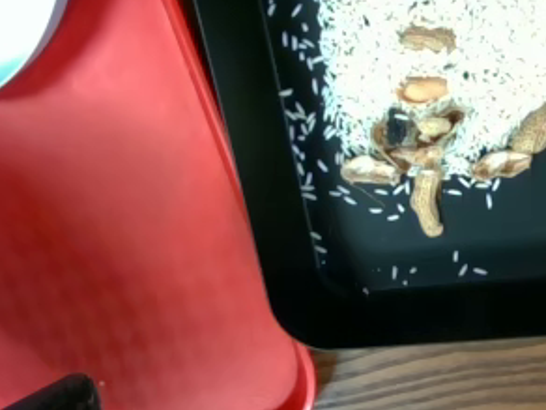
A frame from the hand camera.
From where the camera stands, is pixel [174, 272] or pixel [474, 233] closer? pixel [474, 233]
Of pixel [255, 169] and pixel [165, 351], which lies nearer to the camera? pixel [255, 169]
Measure the straight-line distance from pixel [474, 233] to pixel [165, 351]. Use millimetres. Roughly is fine. 190 millimeters
Length of the straight line joining pixel [387, 336] and pixel [174, 272]? Use millimetres. Roughly is fine. 129 millimeters
Is the gap between the camera and pixel [387, 336] smaller than 500 millimeters? yes
How far does pixel [492, 175] lie from the point of view of this shot? Use millimetres. Roughly is fine. 255 millimeters
